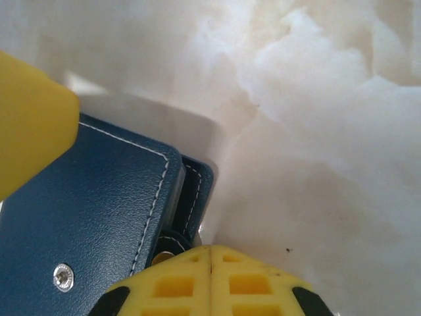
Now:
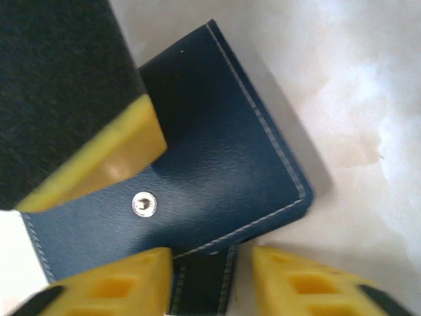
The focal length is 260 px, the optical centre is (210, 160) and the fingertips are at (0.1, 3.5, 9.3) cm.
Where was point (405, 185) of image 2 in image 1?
[292, 114]
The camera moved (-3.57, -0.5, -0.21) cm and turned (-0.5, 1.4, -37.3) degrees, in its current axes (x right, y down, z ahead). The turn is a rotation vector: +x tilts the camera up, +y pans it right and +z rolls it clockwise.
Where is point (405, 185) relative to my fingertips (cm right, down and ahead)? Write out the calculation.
Same point in image 1: (292, 114)
Lens distortion: small
Corrected for the turn = (292, 114) rotated by (0.5, -1.4, 37.3) degrees = (297, 169)
Parallax in x = 297 - 405 = -108 px
Pixels from centre = 297 - 210 = 87 px
Depth = (focal length * move right - pixels from centre * move ahead) / parallax = (260 * (-3.57) - 87 * (-0.21)) / (-108) = (-928.2 - (-18.27)) / (-108) = -909.93 / (-108) = 8.4 cm
Right of the camera = (x - centre x) * depth / focal length = (405 - 210) * 8.4 / 260 = 6.3 cm
Down from the camera = (y - centre y) * depth / focal length = (185 - 160) * 8.4 / 260 = 0.8 cm
Offset = (right, down, depth) - fingertips = (6.3, 0.8, 8.4) - (0.1, 3.5, 9.3) = (6.2, -2.7, -0.9) cm
Between the fingers? no
